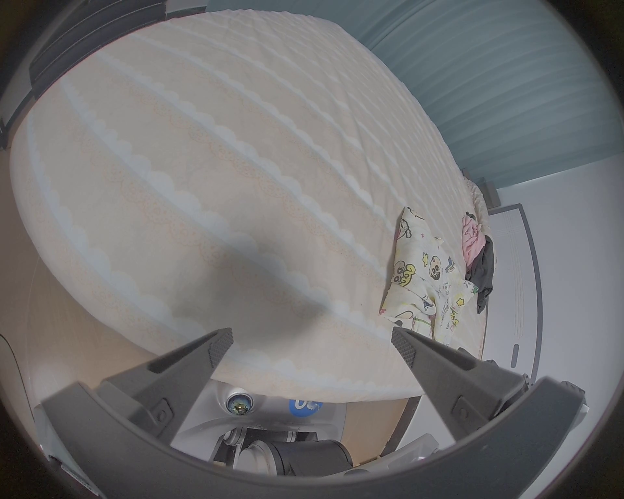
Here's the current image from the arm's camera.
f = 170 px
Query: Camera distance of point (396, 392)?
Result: 0.221 meters.
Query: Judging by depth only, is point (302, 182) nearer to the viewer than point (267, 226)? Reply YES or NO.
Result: NO.
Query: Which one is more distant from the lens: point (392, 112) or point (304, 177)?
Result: Point (392, 112).
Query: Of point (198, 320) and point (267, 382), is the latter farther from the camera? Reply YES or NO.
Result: YES.
